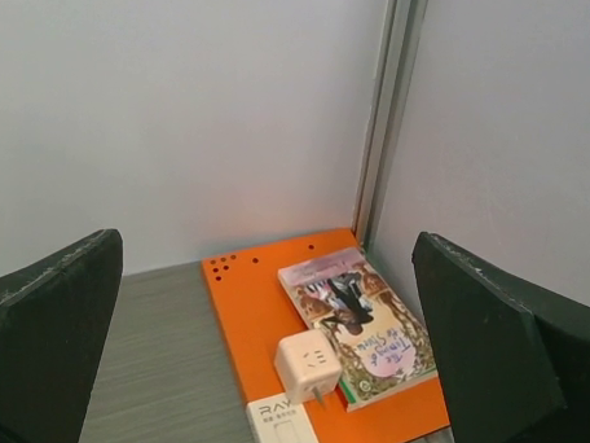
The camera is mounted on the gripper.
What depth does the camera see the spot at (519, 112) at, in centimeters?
43.4cm
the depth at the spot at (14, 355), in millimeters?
90mm
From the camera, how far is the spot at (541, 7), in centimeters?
38.7cm
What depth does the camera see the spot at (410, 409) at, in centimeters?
59.9cm
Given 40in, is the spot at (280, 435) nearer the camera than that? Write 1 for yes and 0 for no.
1
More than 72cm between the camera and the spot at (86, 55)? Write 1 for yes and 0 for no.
0
